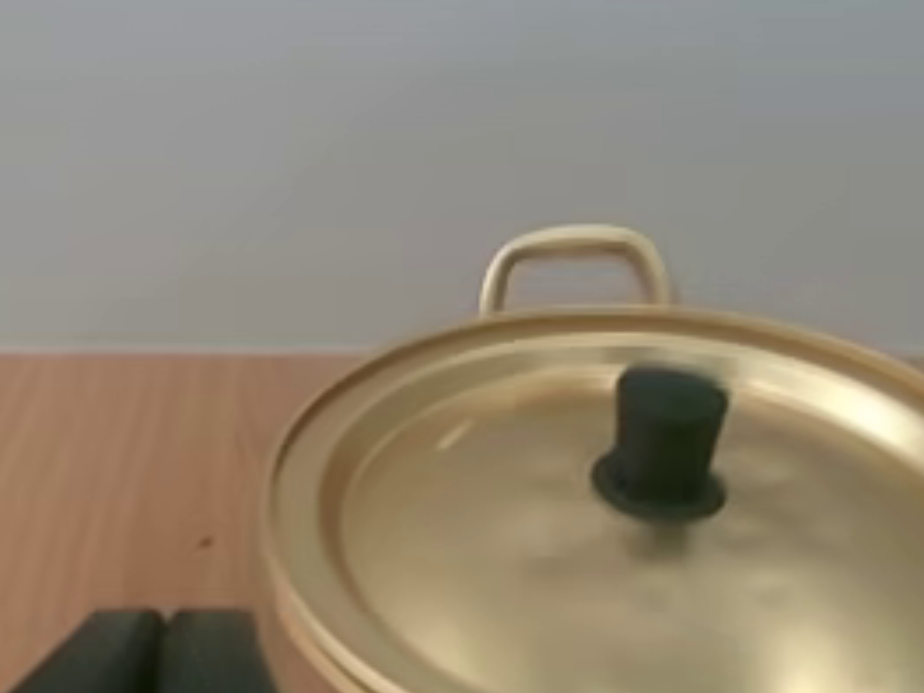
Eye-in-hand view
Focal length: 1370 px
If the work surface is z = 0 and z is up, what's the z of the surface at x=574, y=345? 0.072 m
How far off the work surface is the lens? 0.237 m
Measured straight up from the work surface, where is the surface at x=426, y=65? 0.108 m
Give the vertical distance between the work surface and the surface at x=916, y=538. 0.070 m
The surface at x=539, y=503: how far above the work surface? 0.075 m
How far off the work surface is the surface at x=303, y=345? 0.000 m
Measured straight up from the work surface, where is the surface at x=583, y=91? 0.098 m
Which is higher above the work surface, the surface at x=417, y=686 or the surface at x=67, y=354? the surface at x=417, y=686
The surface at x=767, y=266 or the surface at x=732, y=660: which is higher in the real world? the surface at x=732, y=660
